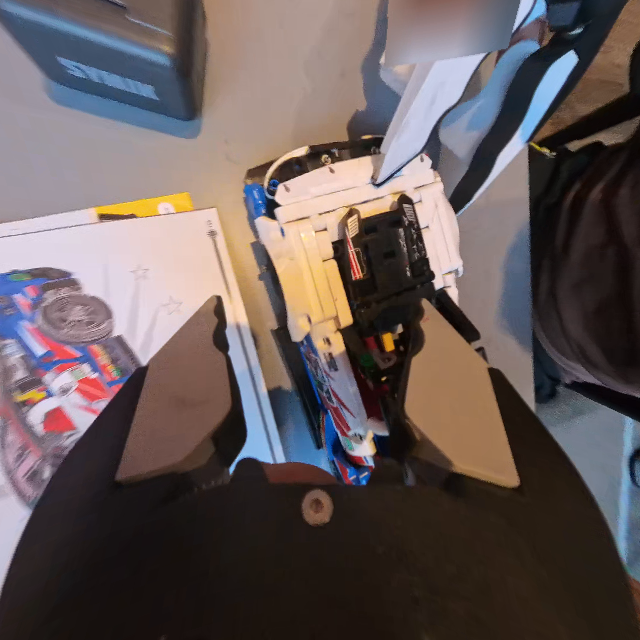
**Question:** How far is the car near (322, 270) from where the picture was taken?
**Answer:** 14.5 centimetres

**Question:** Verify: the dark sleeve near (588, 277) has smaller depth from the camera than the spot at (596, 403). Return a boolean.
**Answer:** true

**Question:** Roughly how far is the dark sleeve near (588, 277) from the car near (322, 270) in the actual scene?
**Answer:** 38.8 centimetres

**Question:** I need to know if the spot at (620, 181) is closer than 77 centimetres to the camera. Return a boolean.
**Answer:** true

